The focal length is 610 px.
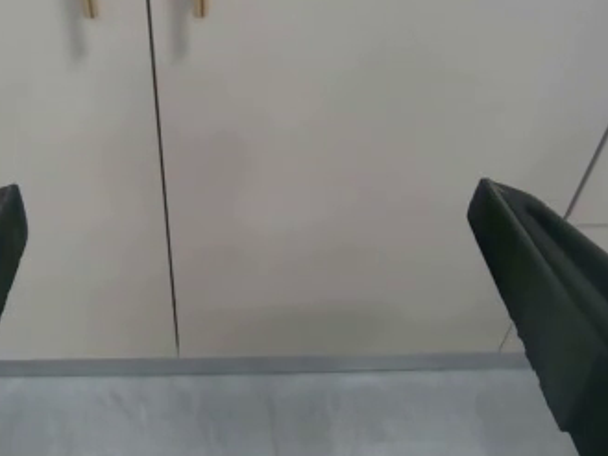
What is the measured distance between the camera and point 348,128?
0.514 m

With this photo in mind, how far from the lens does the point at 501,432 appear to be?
80.2 centimetres

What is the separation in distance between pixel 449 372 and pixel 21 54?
0.670 m

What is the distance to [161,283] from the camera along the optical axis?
23.74 inches

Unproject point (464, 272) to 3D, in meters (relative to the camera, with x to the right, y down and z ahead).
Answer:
(0.162, 0.046, 0.656)

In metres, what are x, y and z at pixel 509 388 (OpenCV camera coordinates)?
(0.266, 0.214, 0.846)

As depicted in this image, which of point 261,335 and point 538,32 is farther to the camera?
point 261,335

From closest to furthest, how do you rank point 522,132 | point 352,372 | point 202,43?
point 202,43 < point 522,132 < point 352,372

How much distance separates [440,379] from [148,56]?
595mm

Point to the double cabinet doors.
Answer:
(163, 111)

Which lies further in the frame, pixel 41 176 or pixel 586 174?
pixel 586 174

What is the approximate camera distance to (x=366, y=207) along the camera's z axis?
0.575 meters

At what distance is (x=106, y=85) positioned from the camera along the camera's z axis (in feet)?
1.479

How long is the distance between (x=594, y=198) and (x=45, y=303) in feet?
1.810

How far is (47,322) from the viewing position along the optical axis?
0.619 m

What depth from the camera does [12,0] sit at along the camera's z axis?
0.396 metres

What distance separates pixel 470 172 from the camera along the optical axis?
0.566 meters

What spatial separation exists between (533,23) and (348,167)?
176mm
